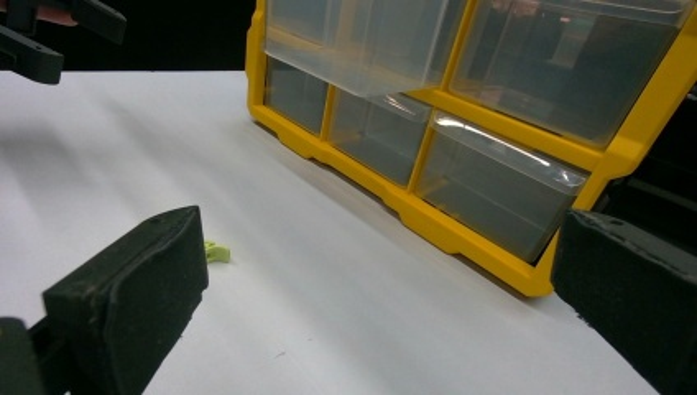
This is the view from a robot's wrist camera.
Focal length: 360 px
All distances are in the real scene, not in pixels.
<question>I'd like to know the distance between point 549,150 and point 316,106. Tell me briefly.</question>
<answer>About 24.2 cm.</answer>
<question>I'd like to know the distance between point 258,84 and point 620,257. Tell me briefly.</question>
<answer>About 43.4 cm.</answer>
<question>I'd like to know the distance between point 171,336 and point 559,323. Tell me briefly.</question>
<answer>About 27.2 cm.</answer>
<question>Along the camera's optical axis, how much farther is point 258,84 than point 620,257? Tell me briefly.</question>
<answer>Roughly 37.1 cm.</answer>
<question>Is point 559,323 nearer than 40 cm to the camera or not?</question>
<answer>Yes</answer>
<question>Give me the range from the camera to point 316,106. Tell me briefly.</question>
<answer>Maybe 39.4 cm.</answer>
<question>Order point 171,336 and point 549,150 by distance to the camera: which is closest? Answer in a sentence.</question>
<answer>The nearer one is point 171,336.</answer>
